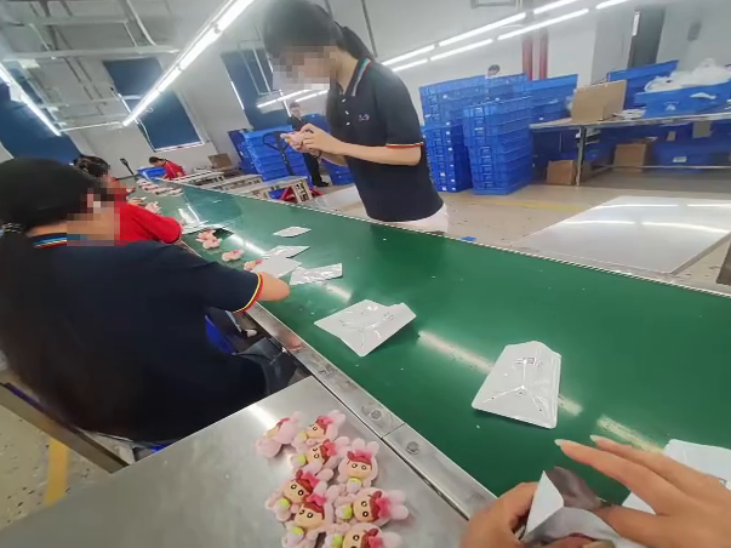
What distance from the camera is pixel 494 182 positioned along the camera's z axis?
377.7 cm

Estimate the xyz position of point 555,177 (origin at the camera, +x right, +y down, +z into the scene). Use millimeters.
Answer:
(1980, -1314, 3926)

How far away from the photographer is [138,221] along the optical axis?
4.844ft

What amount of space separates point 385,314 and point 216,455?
15.19 inches

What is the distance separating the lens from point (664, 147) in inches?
142.95

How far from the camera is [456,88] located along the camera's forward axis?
3.53 m

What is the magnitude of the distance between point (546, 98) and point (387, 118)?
3.59 m

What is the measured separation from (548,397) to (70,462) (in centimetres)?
201.0

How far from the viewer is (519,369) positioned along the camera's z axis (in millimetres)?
499

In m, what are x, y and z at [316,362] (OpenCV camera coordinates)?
(-0.085, 0.209, 0.663)

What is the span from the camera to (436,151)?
13.030ft

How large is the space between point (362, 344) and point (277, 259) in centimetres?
64.2

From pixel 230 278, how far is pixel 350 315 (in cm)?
25.7

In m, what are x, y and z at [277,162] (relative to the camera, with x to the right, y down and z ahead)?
(-1.013, -1.721, 4.710)

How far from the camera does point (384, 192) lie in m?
1.28

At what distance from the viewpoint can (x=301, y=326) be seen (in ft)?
2.67

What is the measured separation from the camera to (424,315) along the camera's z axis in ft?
4.23

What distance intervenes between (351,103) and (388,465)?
1.21 metres
